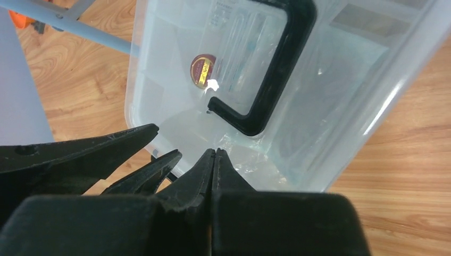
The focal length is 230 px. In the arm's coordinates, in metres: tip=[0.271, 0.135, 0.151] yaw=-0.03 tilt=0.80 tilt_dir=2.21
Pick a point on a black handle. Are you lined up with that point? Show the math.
Black handle: at (249, 122)
Where the gripper would land if lowered straight down: (232, 143)
Error right in the picture ≈ 0.023 m
Error up in the picture ≈ 0.024 m
Picture right, in the arm's axes = (cos(yaw), sin(yaw)) = (cos(-0.03), sin(-0.03)) = (1.000, -0.030)
Picture up, in the arm's axes = (-sin(yaw), cos(yaw)) = (0.030, 1.000)
Move = error right × picture right + error up × picture up = 0.023 × (1.000, -0.030) + 0.024 × (0.030, 1.000) = (0.024, 0.023) m
Goal = tip + move = (0.271, 0.135) + (0.024, 0.023) = (0.295, 0.158) m
Distance to move = √(0.024² + 0.023²) = 0.033 m
Lined up (within 0.02 m)? 0.033 ≥ 0.02, so no
